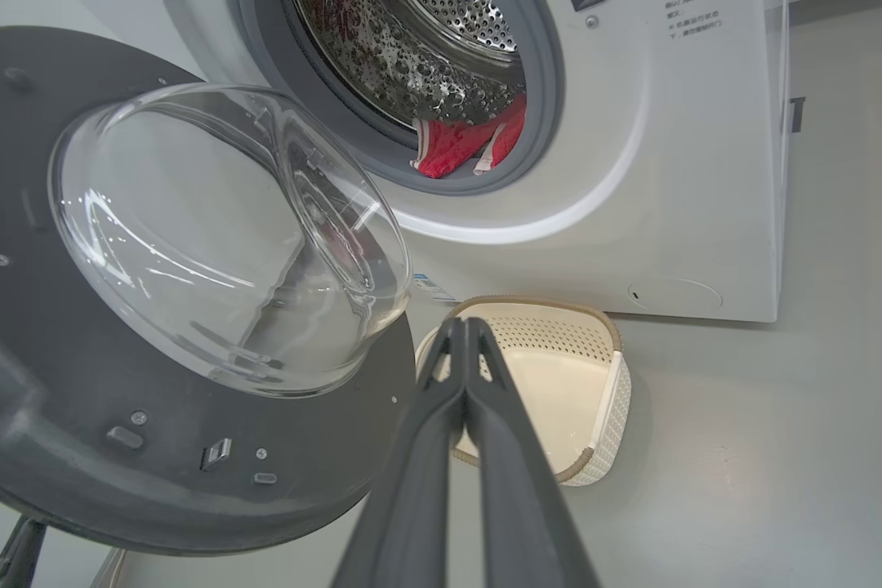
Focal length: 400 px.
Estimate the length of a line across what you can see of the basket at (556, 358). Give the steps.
Physical size ≈ 23.1 cm
Edge pixels: (516, 296), (616, 451)
Apparent size = √((616 − 516)² + (451 − 296)²) = 184 px
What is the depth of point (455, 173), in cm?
47.3
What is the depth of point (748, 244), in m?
0.37
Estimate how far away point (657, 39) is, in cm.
24.8
